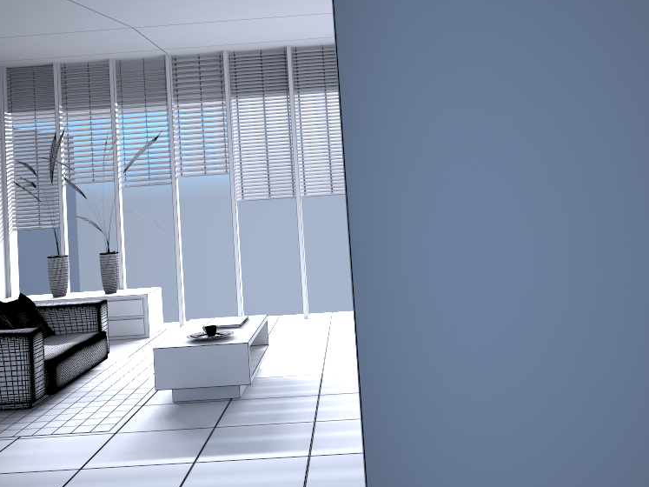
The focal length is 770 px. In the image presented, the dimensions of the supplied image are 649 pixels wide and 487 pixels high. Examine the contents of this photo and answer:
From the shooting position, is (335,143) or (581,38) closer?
(581,38)

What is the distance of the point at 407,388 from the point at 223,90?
6.74 meters

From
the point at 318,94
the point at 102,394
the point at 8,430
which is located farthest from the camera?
the point at 318,94

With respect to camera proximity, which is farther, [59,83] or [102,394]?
[59,83]

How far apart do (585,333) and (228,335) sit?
3.48 m

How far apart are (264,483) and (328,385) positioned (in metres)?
1.82

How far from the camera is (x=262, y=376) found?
6045 mm

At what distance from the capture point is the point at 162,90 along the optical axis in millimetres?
8616

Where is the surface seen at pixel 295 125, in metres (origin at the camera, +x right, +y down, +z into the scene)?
(-0.32, -1.32, 8.50)

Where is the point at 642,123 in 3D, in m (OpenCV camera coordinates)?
(0.97, -0.36, 2.30)

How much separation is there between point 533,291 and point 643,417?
0.49m

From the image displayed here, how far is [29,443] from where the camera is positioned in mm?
4735

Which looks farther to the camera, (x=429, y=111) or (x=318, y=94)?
(x=318, y=94)

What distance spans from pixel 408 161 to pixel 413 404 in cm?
73

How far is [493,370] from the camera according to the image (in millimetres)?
2362

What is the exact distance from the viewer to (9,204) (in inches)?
342

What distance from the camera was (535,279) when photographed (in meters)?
2.34

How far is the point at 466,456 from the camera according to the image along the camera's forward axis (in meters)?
2.38

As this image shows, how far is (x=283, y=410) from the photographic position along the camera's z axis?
5046 millimetres

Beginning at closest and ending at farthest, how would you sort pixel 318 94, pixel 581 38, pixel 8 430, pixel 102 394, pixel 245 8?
pixel 581 38 → pixel 8 430 → pixel 102 394 → pixel 245 8 → pixel 318 94

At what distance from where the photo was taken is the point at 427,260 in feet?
7.70

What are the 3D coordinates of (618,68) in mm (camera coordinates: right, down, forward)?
(898, -532, 2289)

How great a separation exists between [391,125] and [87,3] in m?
4.69
